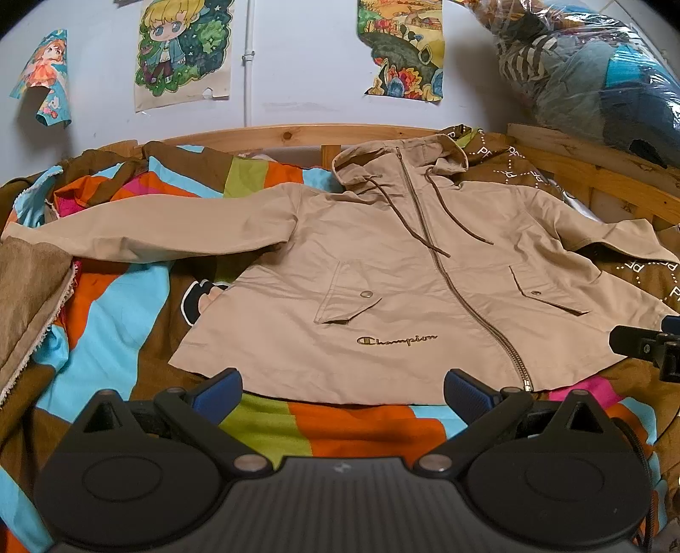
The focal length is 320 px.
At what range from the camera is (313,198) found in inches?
24.06

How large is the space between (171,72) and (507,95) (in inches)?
39.81

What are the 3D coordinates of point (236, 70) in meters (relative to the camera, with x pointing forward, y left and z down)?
(0.613, 0.276, -0.570)

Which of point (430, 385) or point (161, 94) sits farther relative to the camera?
point (161, 94)

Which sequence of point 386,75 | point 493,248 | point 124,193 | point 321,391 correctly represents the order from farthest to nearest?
point 386,75, point 493,248, point 124,193, point 321,391

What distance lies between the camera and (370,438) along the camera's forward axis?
0.20 metres

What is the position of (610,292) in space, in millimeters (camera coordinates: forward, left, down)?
(345, -399, -4)

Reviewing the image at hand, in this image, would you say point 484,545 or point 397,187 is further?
point 397,187

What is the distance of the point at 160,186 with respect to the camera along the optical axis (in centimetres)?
42.3

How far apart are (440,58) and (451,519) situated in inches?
40.21

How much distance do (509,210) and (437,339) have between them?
0.43m

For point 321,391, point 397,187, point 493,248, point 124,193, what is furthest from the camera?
point 397,187

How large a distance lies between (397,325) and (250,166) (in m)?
0.47

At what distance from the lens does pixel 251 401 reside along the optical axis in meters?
0.22

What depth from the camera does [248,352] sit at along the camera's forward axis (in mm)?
265

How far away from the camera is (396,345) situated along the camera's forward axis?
29.9 centimetres

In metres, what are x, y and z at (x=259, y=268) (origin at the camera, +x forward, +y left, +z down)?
(0.406, 0.113, -0.036)

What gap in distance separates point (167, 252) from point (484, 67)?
1.02 meters

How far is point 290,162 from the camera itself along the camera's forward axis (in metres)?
0.71

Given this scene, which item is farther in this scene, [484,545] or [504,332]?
[504,332]

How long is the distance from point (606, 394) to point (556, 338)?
0.09 m

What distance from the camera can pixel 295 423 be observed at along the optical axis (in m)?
0.21

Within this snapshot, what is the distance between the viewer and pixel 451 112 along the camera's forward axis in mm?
799
